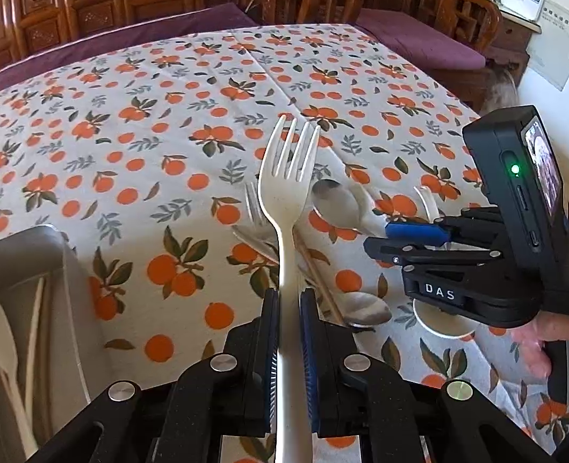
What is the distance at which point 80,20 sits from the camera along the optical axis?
843 mm

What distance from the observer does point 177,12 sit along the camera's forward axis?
3.214 feet

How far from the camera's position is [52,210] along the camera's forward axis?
270 millimetres

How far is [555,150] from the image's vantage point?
1.264 m

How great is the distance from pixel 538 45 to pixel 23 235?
199.4 cm

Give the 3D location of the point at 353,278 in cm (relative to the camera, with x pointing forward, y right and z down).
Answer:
(25.4, 5.4, 3.7)

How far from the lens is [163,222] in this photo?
273 mm

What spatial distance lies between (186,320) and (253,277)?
0.198 ft

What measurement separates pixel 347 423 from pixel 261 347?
0.111ft

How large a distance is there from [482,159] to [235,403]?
0.145m

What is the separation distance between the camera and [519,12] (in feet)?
3.566

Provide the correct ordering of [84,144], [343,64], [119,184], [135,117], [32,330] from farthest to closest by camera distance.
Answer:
[343,64], [135,117], [84,144], [119,184], [32,330]

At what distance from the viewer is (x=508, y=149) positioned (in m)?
0.122

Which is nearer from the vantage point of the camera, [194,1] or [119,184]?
[119,184]

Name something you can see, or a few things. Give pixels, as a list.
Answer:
- white spoon (2, 350)
- white plastic fork (288, 195)

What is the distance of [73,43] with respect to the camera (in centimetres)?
83.2

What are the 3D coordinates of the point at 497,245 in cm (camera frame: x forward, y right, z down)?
(17.6, 13.4, 1.0)

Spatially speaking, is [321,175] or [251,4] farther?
[251,4]
